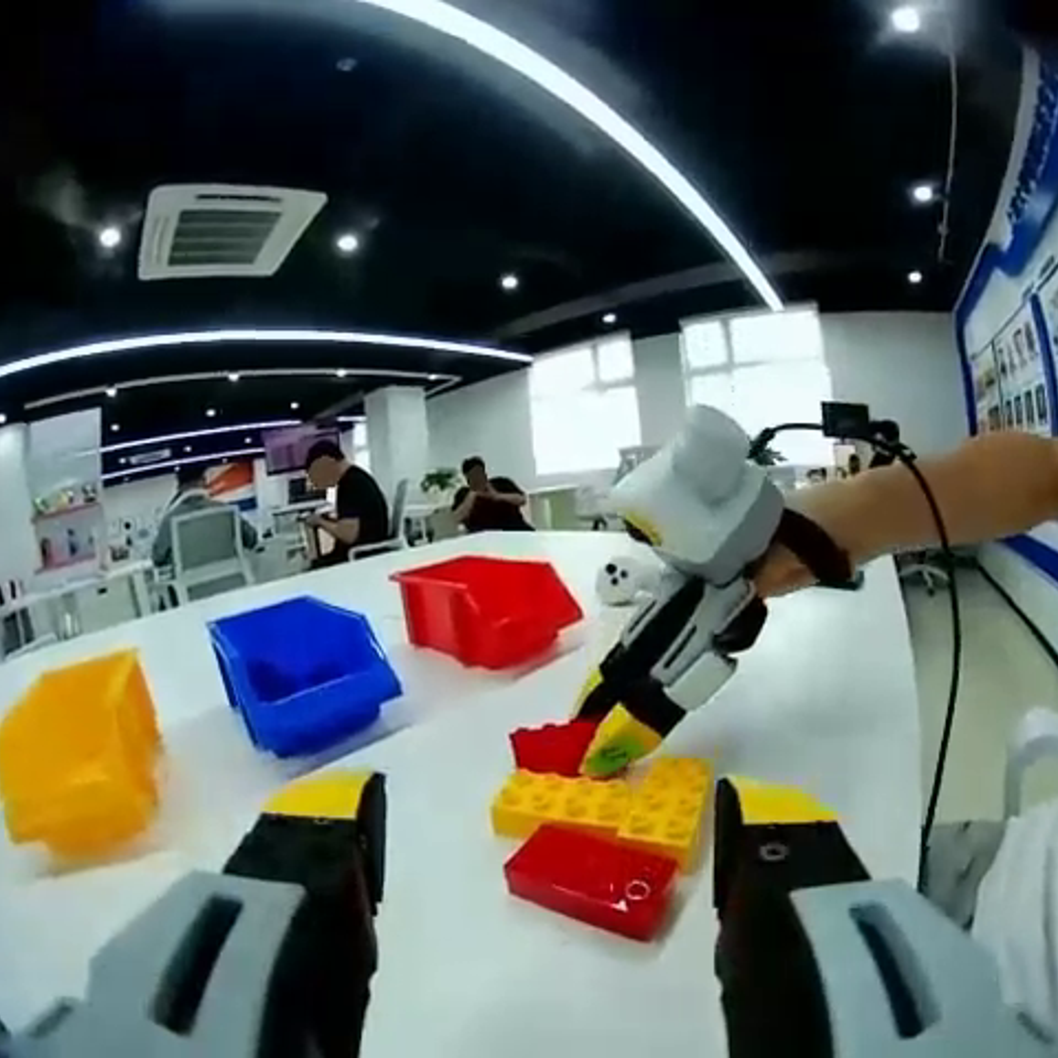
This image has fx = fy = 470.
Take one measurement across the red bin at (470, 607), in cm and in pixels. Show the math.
Physical span ≈ 17.0 cm
Edge pixels: (409, 631), (567, 590)
Span in pixels = √((567 - 409)² + (631 - 590)²) = 163 px
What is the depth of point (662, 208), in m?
2.46
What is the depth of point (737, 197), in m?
2.15
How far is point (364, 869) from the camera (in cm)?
7.3
